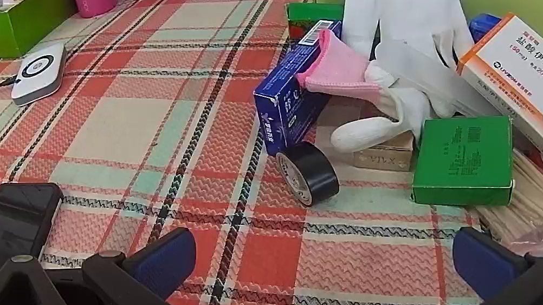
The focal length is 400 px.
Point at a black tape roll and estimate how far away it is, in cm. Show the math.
Pixel: (308, 172)
Edges: (293, 146), (323, 200)
Size in pixels = sqrt((323 - 293)^2 + (200 - 146)^2) = 62 px
Actual size ≈ 3.9 cm
Depth = focal length * actual size / size in pixels = 400 * 3.9 / 62 = 25.2 cm
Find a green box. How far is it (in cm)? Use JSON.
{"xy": [462, 159], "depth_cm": 23.8}
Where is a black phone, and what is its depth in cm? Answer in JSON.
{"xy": [23, 210], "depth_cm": 22.6}
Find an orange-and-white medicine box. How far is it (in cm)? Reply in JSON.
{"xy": [535, 86], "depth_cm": 25.4}
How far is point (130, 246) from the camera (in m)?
0.219
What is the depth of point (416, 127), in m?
0.267
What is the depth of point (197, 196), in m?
0.253
